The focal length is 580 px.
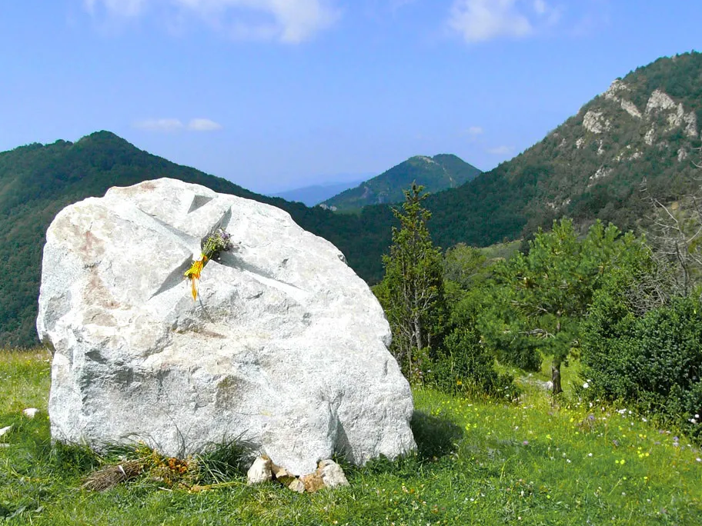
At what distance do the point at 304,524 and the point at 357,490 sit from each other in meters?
1.07

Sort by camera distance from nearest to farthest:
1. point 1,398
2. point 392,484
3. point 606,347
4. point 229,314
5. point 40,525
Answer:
point 40,525
point 392,484
point 229,314
point 1,398
point 606,347

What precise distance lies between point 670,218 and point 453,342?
38.4 ft

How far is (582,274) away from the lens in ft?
62.4

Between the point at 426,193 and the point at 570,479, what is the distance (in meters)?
9.76

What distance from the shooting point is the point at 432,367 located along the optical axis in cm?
1476

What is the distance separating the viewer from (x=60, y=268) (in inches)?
348

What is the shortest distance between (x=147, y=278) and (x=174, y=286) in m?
0.43

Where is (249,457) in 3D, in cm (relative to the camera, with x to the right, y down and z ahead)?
(-140, 266, 779)

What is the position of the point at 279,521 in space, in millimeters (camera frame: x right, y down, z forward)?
(-797, 2848, 6288)

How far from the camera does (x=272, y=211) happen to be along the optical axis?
11175 millimetres

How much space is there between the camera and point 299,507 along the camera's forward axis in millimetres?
6632

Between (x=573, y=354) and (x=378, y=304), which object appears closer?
(x=378, y=304)

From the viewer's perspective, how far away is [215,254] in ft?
31.4

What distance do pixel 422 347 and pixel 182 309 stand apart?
403 inches

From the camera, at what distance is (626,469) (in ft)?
27.5

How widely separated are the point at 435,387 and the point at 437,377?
0.27m

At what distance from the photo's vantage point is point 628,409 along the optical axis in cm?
1187

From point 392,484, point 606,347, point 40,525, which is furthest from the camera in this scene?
point 606,347

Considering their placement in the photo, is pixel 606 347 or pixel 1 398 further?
pixel 606 347

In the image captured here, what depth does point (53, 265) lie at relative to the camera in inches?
350

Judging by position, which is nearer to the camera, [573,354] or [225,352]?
[225,352]

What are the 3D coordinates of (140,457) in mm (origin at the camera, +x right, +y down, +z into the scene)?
(-2792, 2588, 7490)
